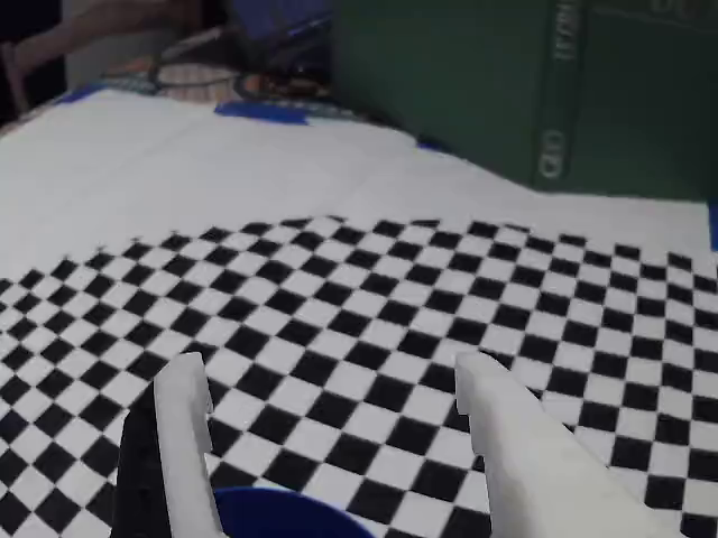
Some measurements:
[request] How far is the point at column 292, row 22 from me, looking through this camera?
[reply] I'd say 74.3 cm.
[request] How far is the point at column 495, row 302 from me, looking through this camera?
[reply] I'd say 35.0 cm.
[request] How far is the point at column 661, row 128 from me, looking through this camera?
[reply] I'd say 43.0 cm.
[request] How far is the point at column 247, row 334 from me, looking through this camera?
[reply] I'd say 31.7 cm.
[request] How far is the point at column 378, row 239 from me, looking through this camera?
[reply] I'd say 40.1 cm.
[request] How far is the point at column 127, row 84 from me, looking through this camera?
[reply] I'd say 70.0 cm.
